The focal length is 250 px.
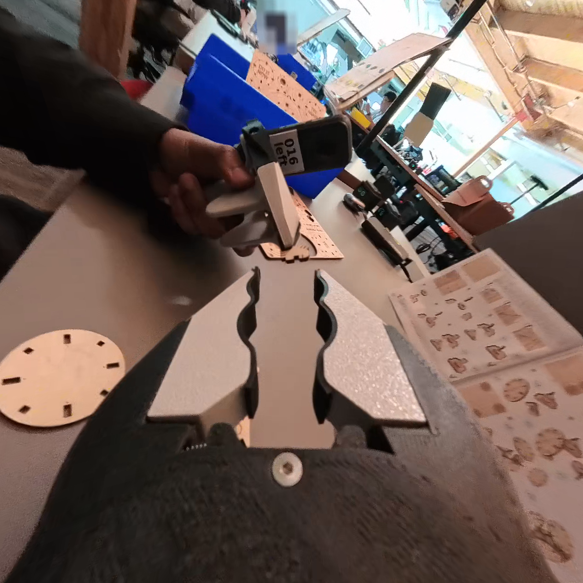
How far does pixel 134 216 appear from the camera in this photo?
0.762 ft

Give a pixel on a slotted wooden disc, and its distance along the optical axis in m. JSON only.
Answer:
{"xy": [55, 377], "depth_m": 0.131}

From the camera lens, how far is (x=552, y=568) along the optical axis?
0.774ft

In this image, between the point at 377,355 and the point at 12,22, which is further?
the point at 12,22

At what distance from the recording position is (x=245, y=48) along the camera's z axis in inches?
49.05

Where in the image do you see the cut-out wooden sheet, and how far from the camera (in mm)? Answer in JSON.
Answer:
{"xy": [316, 243], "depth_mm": 416}

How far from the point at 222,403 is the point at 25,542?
0.383ft

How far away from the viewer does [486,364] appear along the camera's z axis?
13.08 inches

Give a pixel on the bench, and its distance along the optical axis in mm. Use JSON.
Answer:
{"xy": [116, 253], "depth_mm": 199}

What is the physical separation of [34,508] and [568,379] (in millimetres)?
453

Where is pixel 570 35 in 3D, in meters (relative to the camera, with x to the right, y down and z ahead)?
(4.040, -3.713, 3.806)

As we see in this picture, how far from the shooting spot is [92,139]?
0.206 meters

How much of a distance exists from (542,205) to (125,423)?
3702 mm

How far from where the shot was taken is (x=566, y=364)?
0.958 ft

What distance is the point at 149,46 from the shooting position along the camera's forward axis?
5.146ft

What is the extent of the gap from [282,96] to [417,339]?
1.786 ft

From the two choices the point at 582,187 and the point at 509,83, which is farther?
the point at 509,83

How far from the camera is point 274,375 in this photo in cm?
21.5

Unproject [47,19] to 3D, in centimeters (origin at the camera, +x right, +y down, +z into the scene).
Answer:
(-174.2, -192.8, 179.6)

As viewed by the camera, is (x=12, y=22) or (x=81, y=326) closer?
(x=81, y=326)
